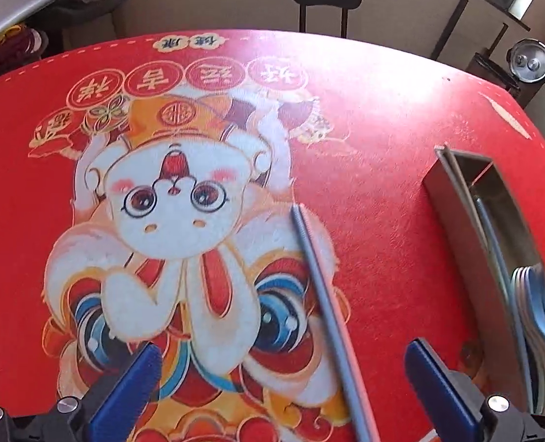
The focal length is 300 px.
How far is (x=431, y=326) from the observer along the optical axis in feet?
0.644

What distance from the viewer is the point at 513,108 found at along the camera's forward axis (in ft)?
1.577

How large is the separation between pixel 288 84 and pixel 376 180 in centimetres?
15.5

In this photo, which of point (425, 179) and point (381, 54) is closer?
point (425, 179)

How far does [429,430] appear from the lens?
0.501 ft

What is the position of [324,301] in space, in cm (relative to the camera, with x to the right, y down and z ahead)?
(3.4, 5.2, 19.1)

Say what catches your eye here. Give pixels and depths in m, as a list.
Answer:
- red tablecloth [382,126]: 0.312 m
- pink chopstick [351,351]: 0.175 m
- metal tray [470,243]: 0.210 m

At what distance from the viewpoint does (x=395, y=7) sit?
0.966m

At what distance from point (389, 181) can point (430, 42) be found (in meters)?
1.361

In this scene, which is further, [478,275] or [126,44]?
[126,44]

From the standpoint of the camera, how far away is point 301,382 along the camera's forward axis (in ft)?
0.543

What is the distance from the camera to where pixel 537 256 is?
0.669 feet

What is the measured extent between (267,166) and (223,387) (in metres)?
0.173

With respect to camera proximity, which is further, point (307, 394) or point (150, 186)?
point (150, 186)

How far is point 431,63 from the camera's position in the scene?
46.8 cm

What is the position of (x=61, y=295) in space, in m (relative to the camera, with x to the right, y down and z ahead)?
(-0.148, 0.047, 0.169)

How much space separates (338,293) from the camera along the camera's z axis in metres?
0.201

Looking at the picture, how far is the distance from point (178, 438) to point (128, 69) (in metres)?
0.384
